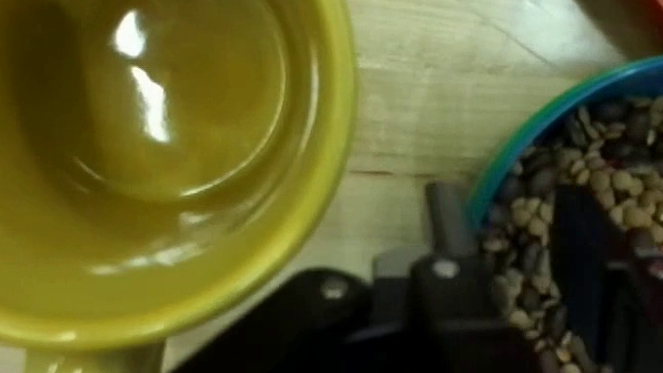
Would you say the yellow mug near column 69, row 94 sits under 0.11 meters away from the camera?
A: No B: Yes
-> A
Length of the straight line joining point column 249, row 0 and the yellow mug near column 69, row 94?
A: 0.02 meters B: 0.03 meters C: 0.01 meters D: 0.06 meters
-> D
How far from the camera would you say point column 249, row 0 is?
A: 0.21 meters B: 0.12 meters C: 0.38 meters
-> A
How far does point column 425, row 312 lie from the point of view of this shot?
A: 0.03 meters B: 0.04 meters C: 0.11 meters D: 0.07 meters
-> C
